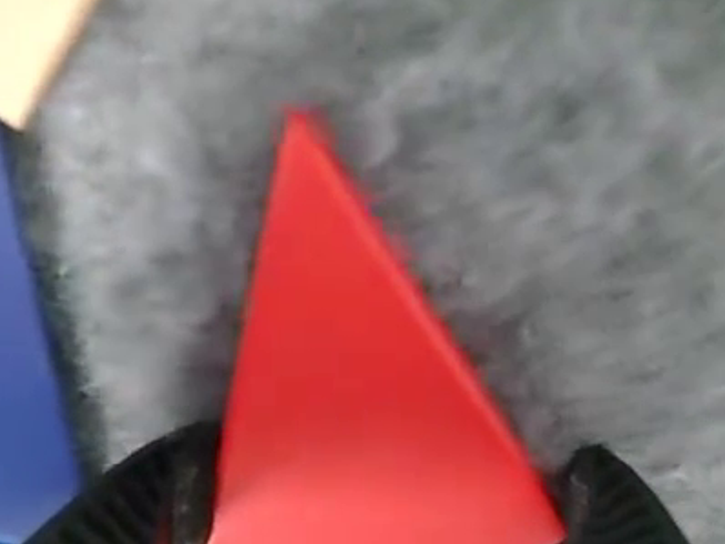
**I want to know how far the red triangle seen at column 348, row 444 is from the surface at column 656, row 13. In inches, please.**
2.5

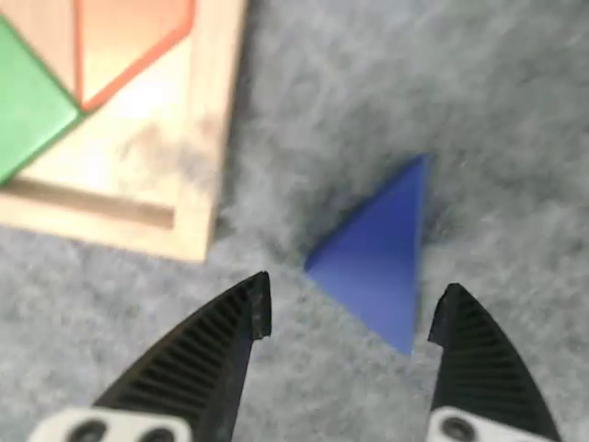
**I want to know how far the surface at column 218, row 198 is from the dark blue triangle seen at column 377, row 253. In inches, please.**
2.0

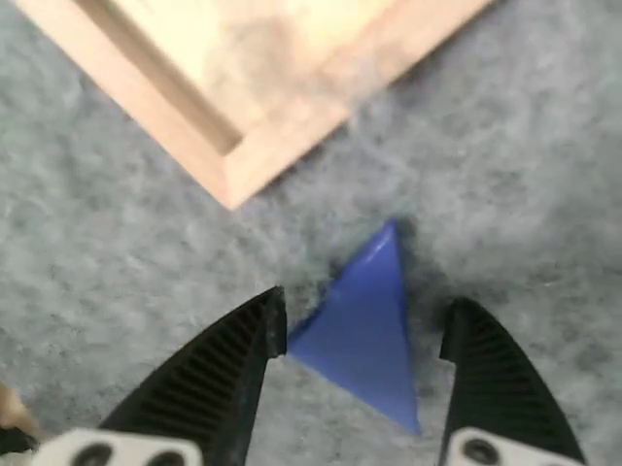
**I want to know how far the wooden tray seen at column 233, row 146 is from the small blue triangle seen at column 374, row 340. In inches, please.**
2.5

